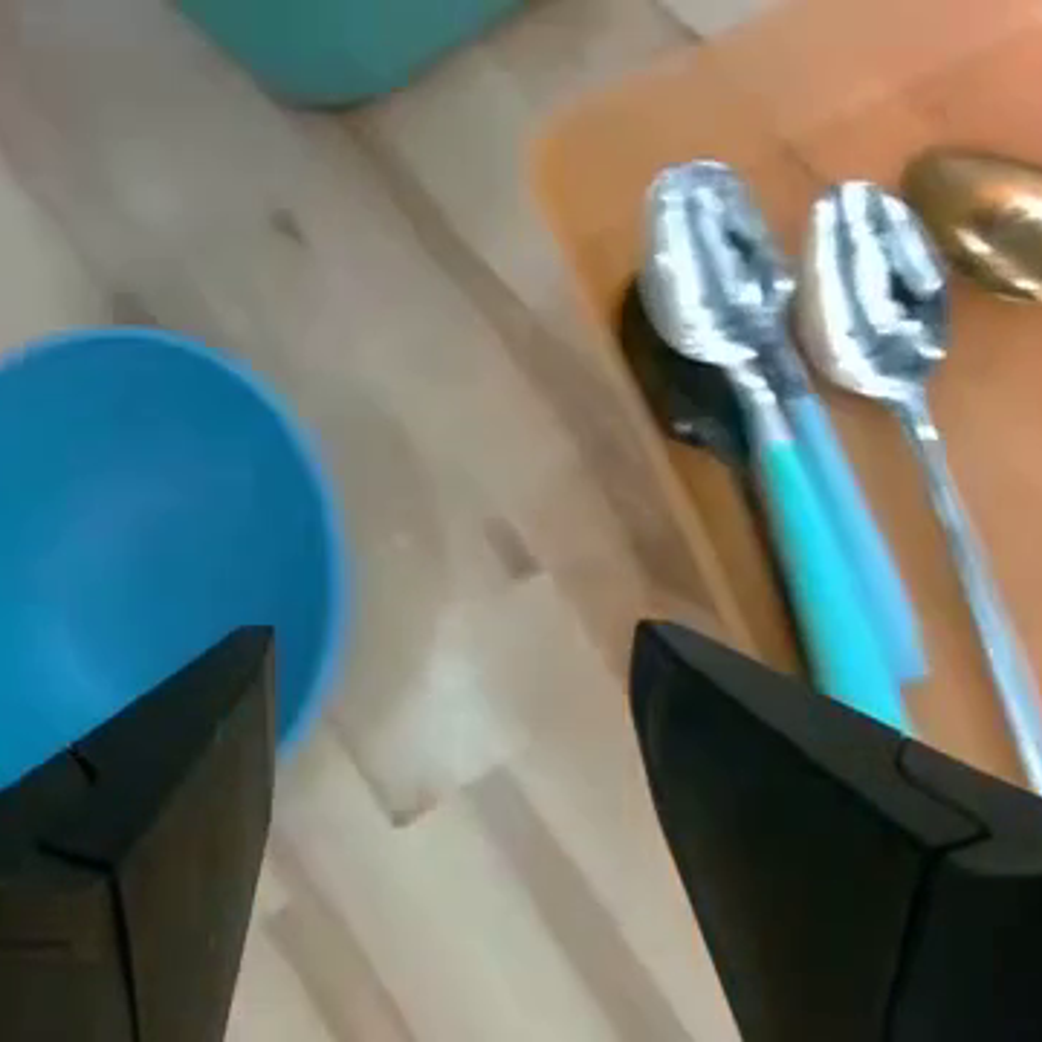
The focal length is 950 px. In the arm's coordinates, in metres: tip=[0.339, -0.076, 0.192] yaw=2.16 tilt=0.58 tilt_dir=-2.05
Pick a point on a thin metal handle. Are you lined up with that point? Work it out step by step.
Thin metal handle: at (1037, 739)
Where the gripper would land: (610, 656)
Offset right in the image ~ 0.116 m
Offset up in the image ~ -0.023 m
Image right, in the arm's axes = (cos(yaw), sin(yaw)) = (cos(2.16), sin(2.16)) = (-0.556, 0.831)
Image up, in the arm's axes = (-sin(yaw), cos(yaw)) = (-0.831, -0.556)
Move = offset right * image right + offset up * image up = 0.116 * (-0.556, 0.831) + (-0.023) * (-0.831, -0.556) = (-0.045, 0.109) m
Goal = tip + move = (0.339, -0.076) + (-0.045, 0.109) = (0.294, 0.033) m
Length of the move = sqrt((-0.045)**2 + 0.109**2) = 0.118 m
Lined up (within 0.02 m)? 0.118 >= 0.02, so no
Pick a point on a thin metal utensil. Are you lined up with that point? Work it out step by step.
Thin metal utensil: at (875, 293)
Where the gripper would land: (610, 656)
Offset right in the image ~ 0.078 m
Offset up in the image ~ 0.102 m
Image right, in the arm's axes = (cos(yaw), sin(yaw)) = (cos(2.16), sin(2.16)) = (-0.556, 0.831)
Image up, in the arm's axes = (-sin(yaw), cos(yaw)) = (-0.831, -0.556)
Move = offset right * image right + offset up * image up = 0.078 * (-0.556, 0.831) + 0.102 * (-0.831, -0.556) = (-0.128, 0.008) m
Goal = tip + move = (0.339, -0.076) + (-0.128, 0.008) = (0.211, -0.068) m
Length of the move = sqrt((-0.128)**2 + 0.008**2) = 0.128 m
Lined up (within 0.02 m)? 0.128 >= 0.02, so no
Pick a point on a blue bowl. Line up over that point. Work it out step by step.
Blue bowl: at (111, 531)
Where the gripper would land: (610, 656)
Offset right in the image ~ -0.169 m
Offset up in the image ~ 0.043 m
Image right, in the arm's axes = (cos(yaw), sin(yaw)) = (cos(2.16), sin(2.16)) = (-0.556, 0.831)
Image up, in the arm's axes = (-sin(yaw), cos(yaw)) = (-0.831, -0.556)
Move = offset right * image right + offset up * image up = -0.169 * (-0.556, 0.831) + 0.043 * (-0.831, -0.556) = (0.058, -0.164) m
Goal = tip + move = (0.339, -0.076) + (0.058, -0.164) = (0.397, -0.240) m
Length of the move = sqrt(0.058**2 + (-0.164)**2) = 0.174 m
Lined up before moving (within 0.02 m)? 0.174 >= 0.02, so no
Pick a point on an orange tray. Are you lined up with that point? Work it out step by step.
Orange tray: at (817, 96)
Where the gripper would land: (610, 656)
Offset right in the image ~ 0.069 m
Offset up in the image ~ 0.169 m
Image right, in the arm's axes = (cos(yaw), sin(yaw)) = (cos(2.16), sin(2.16)) = (-0.556, 0.831)
Image up, in the arm's axes = (-sin(yaw), cos(yaw)) = (-0.831, -0.556)
Move = offset right * image right + offset up * image up = 0.069 * (-0.556, 0.831) + 0.169 * (-0.831, -0.556) = (-0.179, -0.037) m
Goal = tip + move = (0.339, -0.076) + (-0.179, -0.037) = (0.160, -0.113) m
Length of the move = sqrt((-0.179)**2 + (-0.037)**2) = 0.183 m
Lined up (within 0.02 m)? 0.183 >= 0.02, so no
